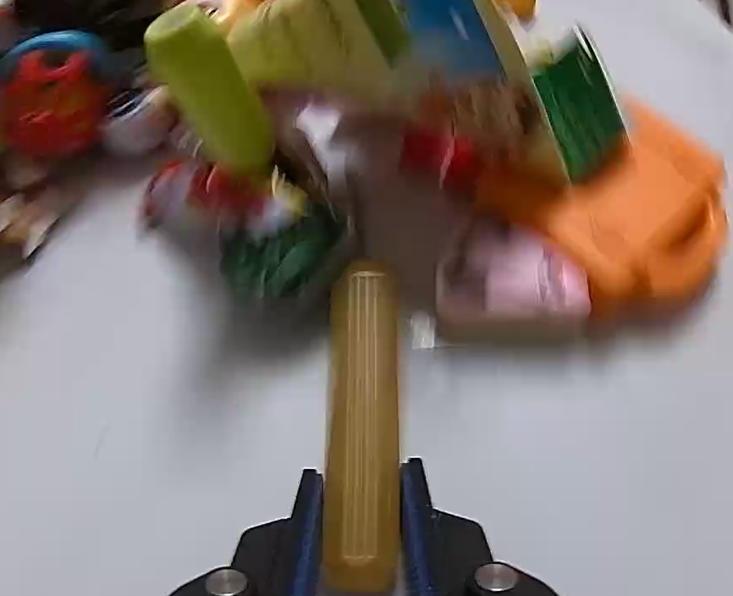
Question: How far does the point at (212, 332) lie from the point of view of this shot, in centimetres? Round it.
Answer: 15 centimetres.

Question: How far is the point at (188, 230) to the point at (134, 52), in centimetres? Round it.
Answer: 10 centimetres.

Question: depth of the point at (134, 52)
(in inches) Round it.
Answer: 8 inches.

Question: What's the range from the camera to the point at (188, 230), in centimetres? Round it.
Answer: 18 centimetres.

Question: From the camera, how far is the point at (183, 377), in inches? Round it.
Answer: 6 inches.

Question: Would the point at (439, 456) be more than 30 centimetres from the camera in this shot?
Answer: No.

